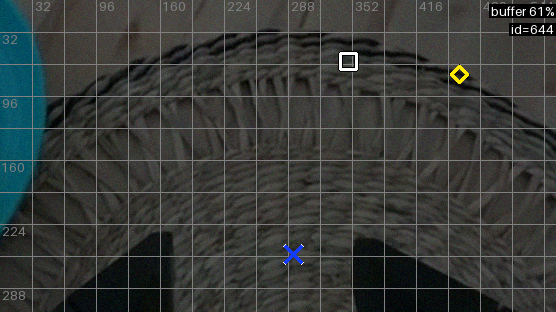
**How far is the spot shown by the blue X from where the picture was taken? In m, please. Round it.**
0.26

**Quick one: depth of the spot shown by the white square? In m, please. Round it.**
0.29

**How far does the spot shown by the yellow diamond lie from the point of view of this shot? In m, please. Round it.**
0.30

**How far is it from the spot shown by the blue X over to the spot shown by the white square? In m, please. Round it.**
0.11

